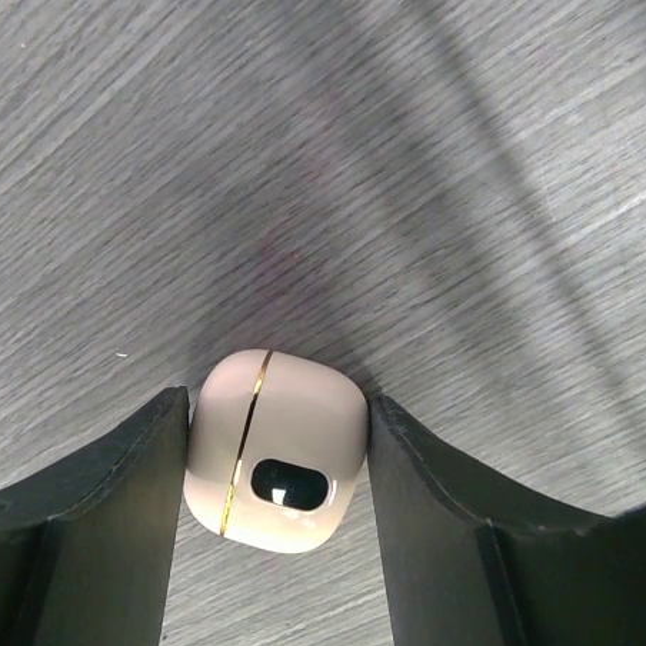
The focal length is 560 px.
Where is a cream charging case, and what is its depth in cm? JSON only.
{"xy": [279, 420], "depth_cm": 13.1}
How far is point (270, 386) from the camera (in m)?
0.132
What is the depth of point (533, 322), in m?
0.137
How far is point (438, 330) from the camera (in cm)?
14.1
